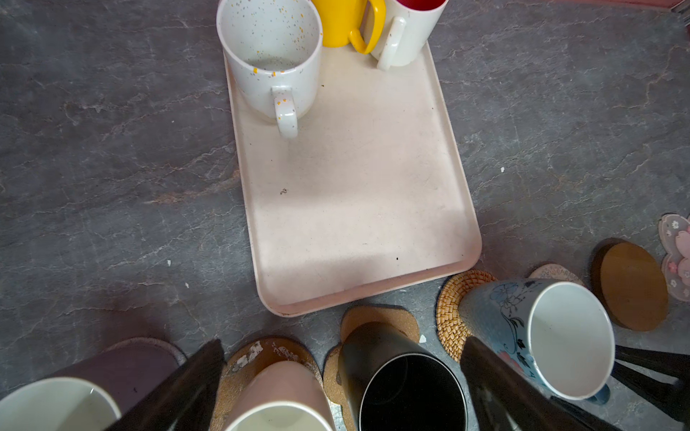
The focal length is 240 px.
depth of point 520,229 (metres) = 0.328
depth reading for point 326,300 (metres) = 0.267
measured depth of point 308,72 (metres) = 0.220
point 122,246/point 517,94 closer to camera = point 122,246
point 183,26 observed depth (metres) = 0.303
